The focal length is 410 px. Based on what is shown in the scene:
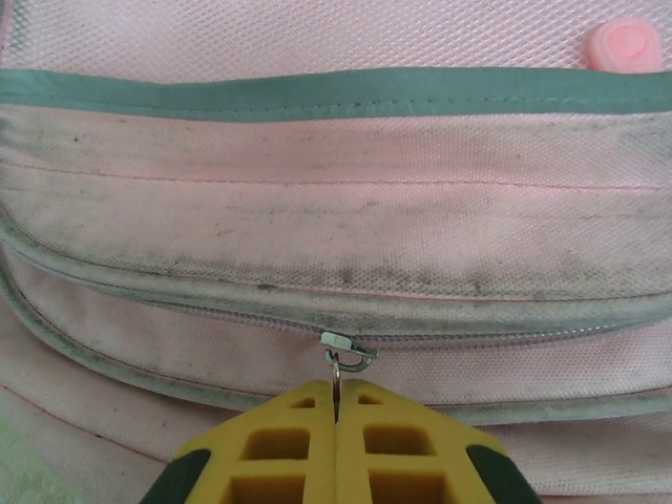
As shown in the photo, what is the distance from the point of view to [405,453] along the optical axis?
74mm

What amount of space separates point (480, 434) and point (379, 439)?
1.7 centimetres

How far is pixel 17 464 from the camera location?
16.4cm

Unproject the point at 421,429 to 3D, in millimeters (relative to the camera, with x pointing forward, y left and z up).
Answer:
(70, -15, -31)

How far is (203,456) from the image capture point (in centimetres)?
6.3

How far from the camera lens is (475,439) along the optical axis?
65 millimetres

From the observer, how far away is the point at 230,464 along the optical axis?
61 millimetres

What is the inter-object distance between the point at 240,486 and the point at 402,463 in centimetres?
2.4

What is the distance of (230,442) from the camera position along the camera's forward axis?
0.07 metres

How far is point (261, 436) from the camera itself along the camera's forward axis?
72 mm

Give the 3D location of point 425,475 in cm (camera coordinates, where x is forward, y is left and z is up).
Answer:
(5.9, -1.4, -3.3)

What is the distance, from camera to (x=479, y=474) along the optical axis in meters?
0.06

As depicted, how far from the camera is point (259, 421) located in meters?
0.07

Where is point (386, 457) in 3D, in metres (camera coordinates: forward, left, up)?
(0.061, -0.008, -0.031)
